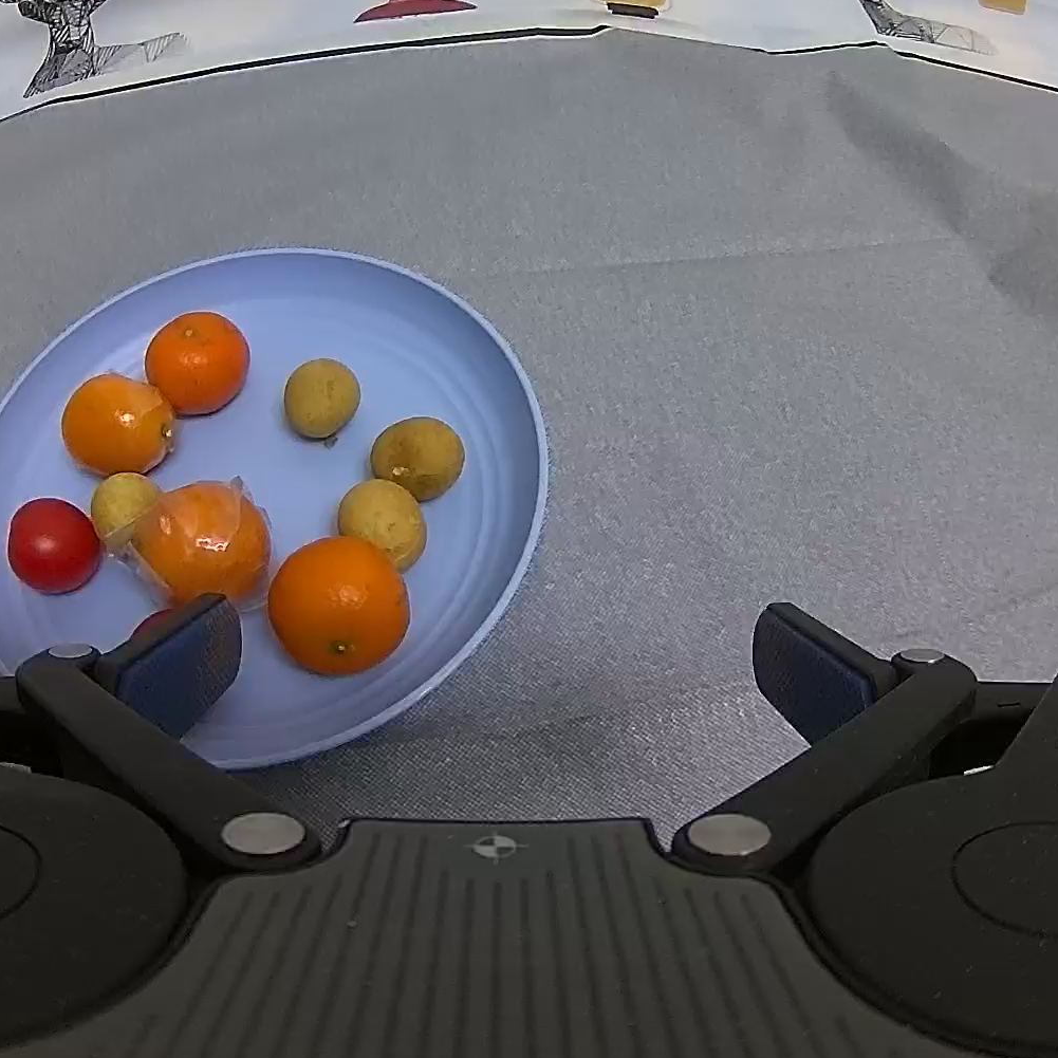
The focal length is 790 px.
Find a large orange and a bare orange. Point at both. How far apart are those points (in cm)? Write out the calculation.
Large orange: at (337, 595), depth ≈ 20.4 cm
Bare orange: at (121, 423), depth ≈ 24.4 cm
Gap in the image plane ≈ 9.5 cm
Depth gap = 24.4 - 20.4 = 4.0 cm
Total distance = sqrt(gap in the image plane^2 + depth gap^2) = sqrt(9.5^2 + 4.0^2) = 10.3 cm
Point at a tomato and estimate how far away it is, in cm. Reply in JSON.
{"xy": [50, 538], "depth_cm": 22.0}
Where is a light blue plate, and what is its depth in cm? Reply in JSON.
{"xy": [420, 352], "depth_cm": 29.1}
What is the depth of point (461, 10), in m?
0.479
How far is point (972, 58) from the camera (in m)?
0.492
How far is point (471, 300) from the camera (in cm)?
32.0
